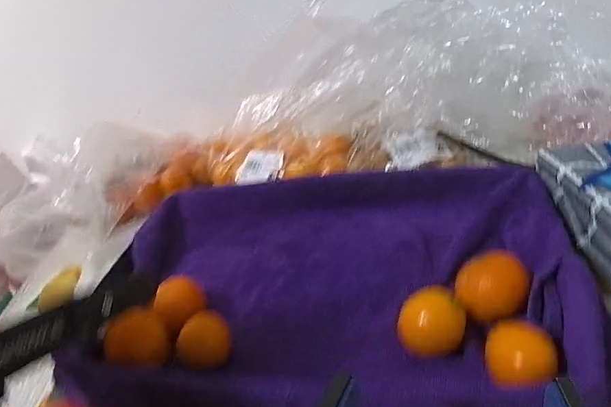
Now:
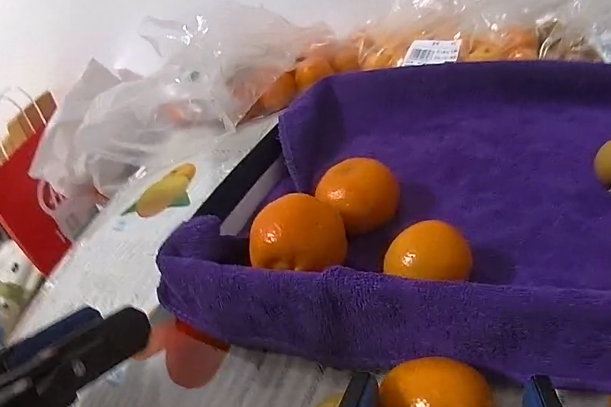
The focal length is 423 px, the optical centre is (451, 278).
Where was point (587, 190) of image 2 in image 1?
[344, 294]
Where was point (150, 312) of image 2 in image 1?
[49, 393]
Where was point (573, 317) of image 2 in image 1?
[274, 400]
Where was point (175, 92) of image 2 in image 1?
[61, 206]
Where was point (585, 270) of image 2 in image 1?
[324, 360]
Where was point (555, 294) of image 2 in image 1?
[262, 385]
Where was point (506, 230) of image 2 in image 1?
[276, 331]
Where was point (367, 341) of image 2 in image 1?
out of view
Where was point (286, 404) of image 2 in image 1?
out of view
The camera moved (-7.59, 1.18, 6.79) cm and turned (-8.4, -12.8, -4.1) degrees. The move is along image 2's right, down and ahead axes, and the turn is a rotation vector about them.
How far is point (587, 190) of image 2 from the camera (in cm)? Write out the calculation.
Match in image 1: (344, 294)
Lens distortion: too large to triangulate
Estimated depth ~ 20.2 cm
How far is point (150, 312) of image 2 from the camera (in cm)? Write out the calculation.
Match in image 1: (49, 393)
Lens distortion: too large to triangulate
Estimated depth ~ 19.7 cm
